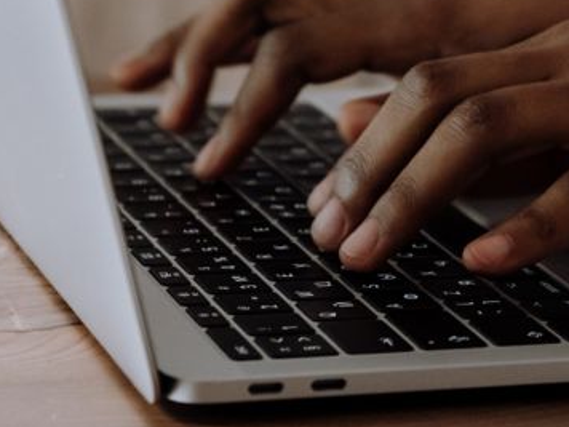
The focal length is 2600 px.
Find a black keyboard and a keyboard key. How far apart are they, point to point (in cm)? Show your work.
Black keyboard: pixel (299, 282), depth ~ 69.0 cm
Keyboard key: pixel (435, 330), depth ~ 65.6 cm
Offset in the image plane ~ 3.8 cm
Depth offset = 69.0 - 65.6 = 3.4 cm
Total distance = sqrt(offset in the image plane**2 + depth offset**2) = sqrt(3.8**2 + 3.4**2) = 5.1 cm
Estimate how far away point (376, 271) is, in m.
0.702
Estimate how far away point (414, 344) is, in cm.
64.6
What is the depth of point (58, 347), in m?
0.677
